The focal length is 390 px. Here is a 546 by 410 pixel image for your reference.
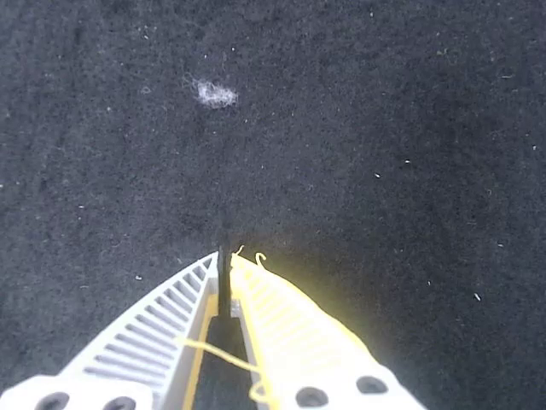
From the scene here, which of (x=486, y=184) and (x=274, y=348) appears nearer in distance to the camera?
(x=274, y=348)

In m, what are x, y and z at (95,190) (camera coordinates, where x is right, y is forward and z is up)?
(-0.059, 0.136, 0.003)

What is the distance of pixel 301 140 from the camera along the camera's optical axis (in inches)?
5.50

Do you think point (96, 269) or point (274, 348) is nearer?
point (274, 348)

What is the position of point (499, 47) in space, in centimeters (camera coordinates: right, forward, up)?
(8.9, 14.6, 5.7)

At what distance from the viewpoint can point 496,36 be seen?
0.480ft

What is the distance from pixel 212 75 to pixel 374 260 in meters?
0.089

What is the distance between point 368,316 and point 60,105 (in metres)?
0.132

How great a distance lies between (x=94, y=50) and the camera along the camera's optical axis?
0.457 feet

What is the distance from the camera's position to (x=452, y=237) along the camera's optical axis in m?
0.141

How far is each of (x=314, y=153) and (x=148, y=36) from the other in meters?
0.073

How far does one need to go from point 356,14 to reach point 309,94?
0.035m

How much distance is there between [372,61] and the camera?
0.470ft

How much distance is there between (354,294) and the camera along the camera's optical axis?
0.138 meters

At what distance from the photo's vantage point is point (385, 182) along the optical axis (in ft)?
0.461

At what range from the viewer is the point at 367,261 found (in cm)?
13.9

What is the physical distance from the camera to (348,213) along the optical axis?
0.138 meters

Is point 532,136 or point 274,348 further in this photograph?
point 532,136

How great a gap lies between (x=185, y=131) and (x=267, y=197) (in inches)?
1.47

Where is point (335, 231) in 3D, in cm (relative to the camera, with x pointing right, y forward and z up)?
(2.6, 13.9, -1.1)

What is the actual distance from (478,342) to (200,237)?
0.106 meters
